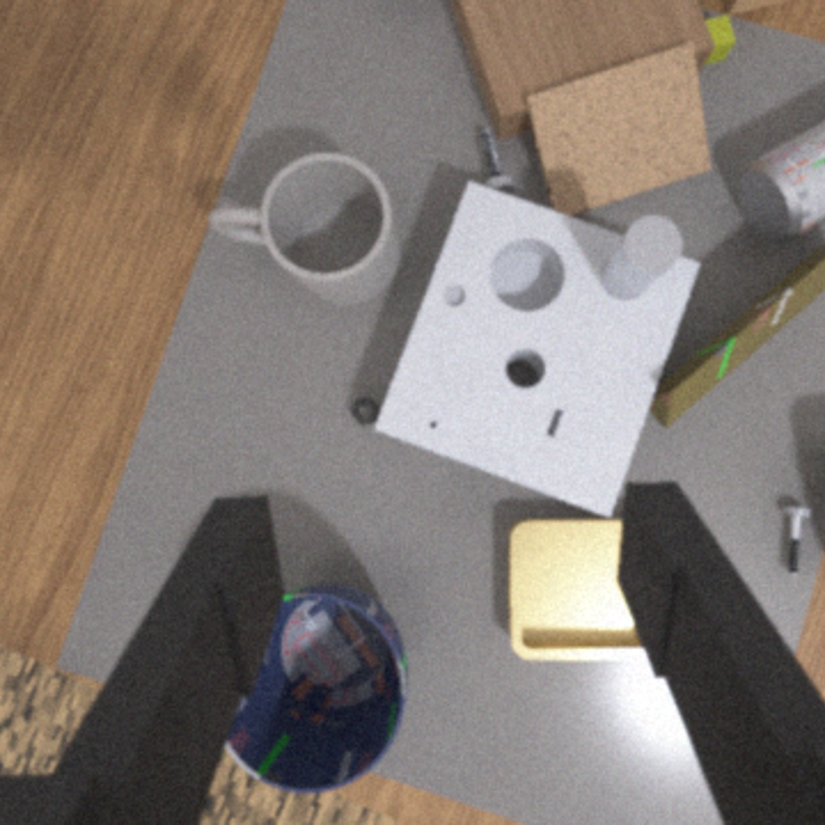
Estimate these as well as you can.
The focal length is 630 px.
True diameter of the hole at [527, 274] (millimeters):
43
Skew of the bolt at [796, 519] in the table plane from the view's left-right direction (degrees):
84
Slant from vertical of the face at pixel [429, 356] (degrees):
90
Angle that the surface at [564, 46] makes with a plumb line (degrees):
90
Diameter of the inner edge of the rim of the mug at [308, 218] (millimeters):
64
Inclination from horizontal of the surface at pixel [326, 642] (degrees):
0
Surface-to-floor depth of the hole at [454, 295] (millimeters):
6
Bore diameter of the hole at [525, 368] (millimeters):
23
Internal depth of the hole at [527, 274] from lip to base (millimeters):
25
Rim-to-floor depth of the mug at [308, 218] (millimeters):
57
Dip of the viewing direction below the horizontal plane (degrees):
84
